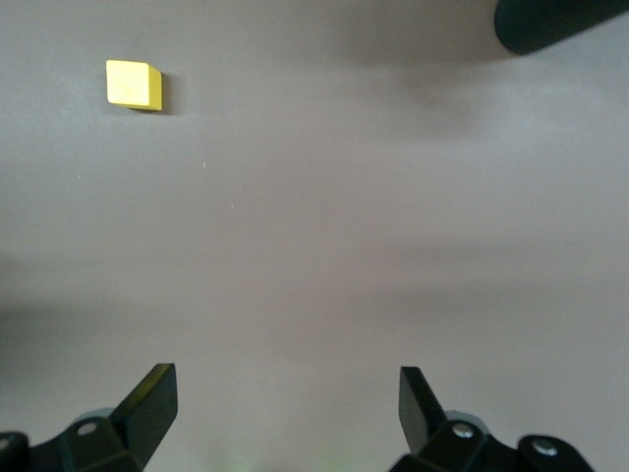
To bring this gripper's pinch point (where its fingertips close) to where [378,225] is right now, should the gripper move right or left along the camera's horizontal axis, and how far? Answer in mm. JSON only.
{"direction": "right", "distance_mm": 102}

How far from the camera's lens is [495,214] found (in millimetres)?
572

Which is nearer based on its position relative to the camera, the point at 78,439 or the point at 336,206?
the point at 78,439

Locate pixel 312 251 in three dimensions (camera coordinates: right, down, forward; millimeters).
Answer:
(-7, 20, 566)

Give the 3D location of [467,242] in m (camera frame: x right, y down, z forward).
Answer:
(0.229, 0.007, 0.578)

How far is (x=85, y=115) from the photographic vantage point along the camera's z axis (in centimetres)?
50.8

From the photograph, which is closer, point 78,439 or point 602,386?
point 78,439

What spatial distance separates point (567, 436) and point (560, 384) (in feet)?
0.341

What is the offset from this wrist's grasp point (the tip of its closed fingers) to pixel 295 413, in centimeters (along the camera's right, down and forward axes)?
(-2.5, 22.8, 45.5)

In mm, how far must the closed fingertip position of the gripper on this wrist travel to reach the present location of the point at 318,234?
403

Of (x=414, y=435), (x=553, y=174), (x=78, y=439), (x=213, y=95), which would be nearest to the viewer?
(x=78, y=439)

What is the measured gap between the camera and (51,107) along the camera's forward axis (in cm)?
50.3

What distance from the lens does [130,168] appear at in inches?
20.69

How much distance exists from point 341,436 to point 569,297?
43.6cm

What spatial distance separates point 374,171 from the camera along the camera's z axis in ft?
1.797

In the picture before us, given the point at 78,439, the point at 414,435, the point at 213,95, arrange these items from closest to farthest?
the point at 78,439, the point at 414,435, the point at 213,95

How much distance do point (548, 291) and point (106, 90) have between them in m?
0.717

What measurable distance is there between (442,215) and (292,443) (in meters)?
0.445

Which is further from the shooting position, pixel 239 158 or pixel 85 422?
pixel 239 158

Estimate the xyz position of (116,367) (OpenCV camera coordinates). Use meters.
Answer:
(-0.310, 0.201, 0.583)

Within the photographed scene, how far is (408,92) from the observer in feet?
1.733

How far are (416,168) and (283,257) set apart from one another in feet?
0.763

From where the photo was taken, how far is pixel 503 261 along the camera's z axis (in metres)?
0.588

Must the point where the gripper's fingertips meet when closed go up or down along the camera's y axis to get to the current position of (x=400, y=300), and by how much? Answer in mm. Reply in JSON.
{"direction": "down", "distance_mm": 38}

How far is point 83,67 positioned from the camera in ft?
1.627

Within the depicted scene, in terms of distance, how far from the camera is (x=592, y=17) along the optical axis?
37.5 centimetres

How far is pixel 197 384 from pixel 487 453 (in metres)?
0.578
